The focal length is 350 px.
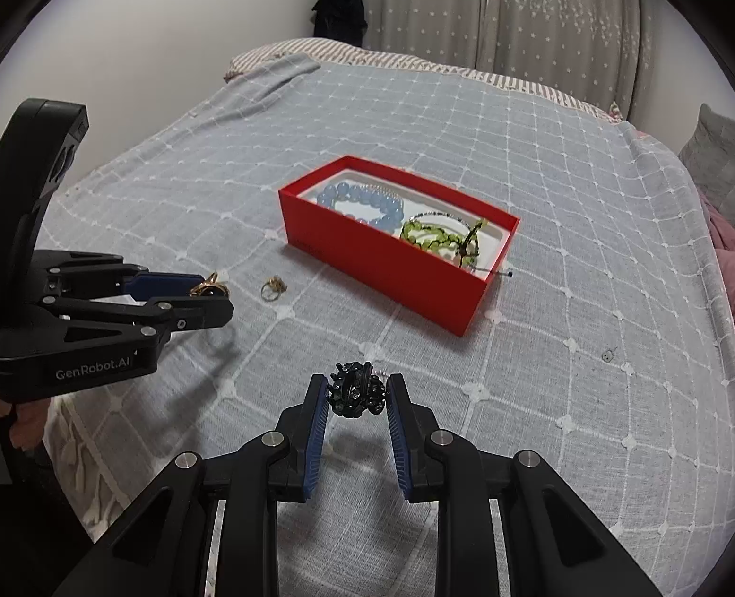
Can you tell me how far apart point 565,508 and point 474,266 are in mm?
175

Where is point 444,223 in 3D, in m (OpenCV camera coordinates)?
(0.065, -0.063, 0.233)

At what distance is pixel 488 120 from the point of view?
23.13 inches

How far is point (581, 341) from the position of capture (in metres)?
0.199

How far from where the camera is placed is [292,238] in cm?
25.8

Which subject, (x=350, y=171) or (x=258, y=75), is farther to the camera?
(x=258, y=75)

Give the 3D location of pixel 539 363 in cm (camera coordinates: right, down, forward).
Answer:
(12.8, 4.7, 18.4)

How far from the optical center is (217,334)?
0.192 meters

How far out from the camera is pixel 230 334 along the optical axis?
7.60 inches

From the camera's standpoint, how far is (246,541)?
3.4 cm

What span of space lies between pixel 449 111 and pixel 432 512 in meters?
0.802

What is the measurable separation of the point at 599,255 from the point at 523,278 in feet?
0.545

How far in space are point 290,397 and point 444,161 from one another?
0.414 meters

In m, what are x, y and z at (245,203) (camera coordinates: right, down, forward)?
(-0.145, -0.115, 0.313)

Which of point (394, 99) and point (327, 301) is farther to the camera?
point (394, 99)

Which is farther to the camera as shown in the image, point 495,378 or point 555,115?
point 555,115

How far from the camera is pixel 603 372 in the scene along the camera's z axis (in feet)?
0.585

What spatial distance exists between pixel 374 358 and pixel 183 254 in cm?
21.7

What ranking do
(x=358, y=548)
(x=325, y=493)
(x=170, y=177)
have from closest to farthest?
(x=358, y=548) → (x=325, y=493) → (x=170, y=177)

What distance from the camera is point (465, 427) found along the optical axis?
0.156 m

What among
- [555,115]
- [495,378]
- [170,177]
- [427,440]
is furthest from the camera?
[555,115]

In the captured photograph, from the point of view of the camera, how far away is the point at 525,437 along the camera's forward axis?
14.8cm

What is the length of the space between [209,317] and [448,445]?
141 millimetres
